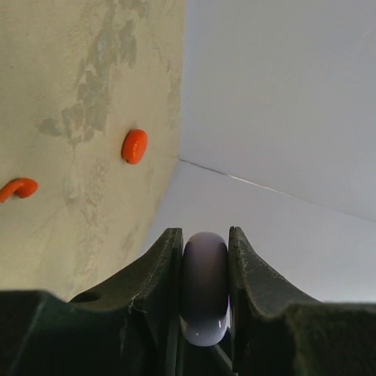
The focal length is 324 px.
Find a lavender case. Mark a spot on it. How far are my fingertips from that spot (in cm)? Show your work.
Where the fingertips would meet: at (204, 234), depth ≈ 14.8 cm
Lavender case: at (204, 285), depth ≈ 11.2 cm
Forward = object depth - fingertip depth = 11.2 - 14.8 = -3.6 cm
Right of the fingertips ≈ 0.2 cm
Down from the fingertips ≈ 1.2 cm
Distance = √(forward² + right² + down²) = √((-3.6)² + 0.2² + 1.2²) = 3.8 cm
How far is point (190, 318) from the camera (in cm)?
11.4
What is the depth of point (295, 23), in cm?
50.5
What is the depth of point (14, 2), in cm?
17.7
